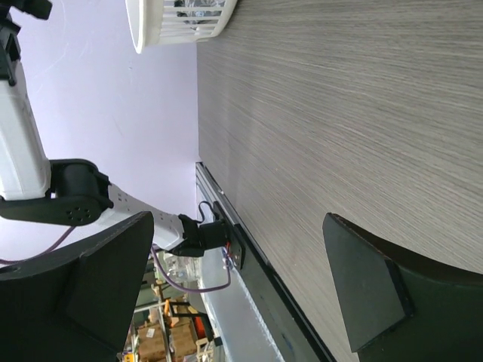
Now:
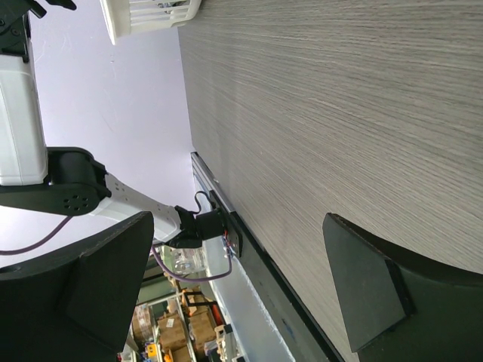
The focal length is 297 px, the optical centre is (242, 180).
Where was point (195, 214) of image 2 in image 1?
[198, 223]
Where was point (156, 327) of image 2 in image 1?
[136, 336]
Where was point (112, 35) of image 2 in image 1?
[141, 43]
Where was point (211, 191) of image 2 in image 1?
[215, 202]
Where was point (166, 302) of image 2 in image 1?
[148, 311]
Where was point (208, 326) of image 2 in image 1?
[189, 339]
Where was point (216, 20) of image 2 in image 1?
[242, 41]
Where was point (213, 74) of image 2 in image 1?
[232, 90]
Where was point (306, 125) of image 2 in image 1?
[328, 148]
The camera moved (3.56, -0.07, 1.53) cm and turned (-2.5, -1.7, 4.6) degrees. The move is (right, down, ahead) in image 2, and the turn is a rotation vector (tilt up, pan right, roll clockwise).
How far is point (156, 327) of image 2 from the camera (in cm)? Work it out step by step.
Match in image 1: (136, 336)
Lens distortion: small
Corrected for the turn = (136, 336) rotated by (2.5, 1.7, -4.6) degrees = (160, 326)
Parallax in x = 160 - 156 = 4 px, too small to triangulate
Estimated depth ≈ 329.5 cm
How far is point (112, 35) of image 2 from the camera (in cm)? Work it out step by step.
Match in image 1: (141, 43)
Lens distortion: small
Corrected for the turn = (141, 43) rotated by (2.5, 1.7, -4.6) degrees = (138, 37)
Parallax in x = 138 - 112 = 26 px
Pixels from centre = 138 - 242 = -104 px
Depth = (focal length · move right - pixels from centre · move ahead) / parallax = (297 · 3.56 - (-104) · 1.53) / 26 = (1057.32 - (-159.12)) / 26 = 1216.44 / 26 = 46.8 cm
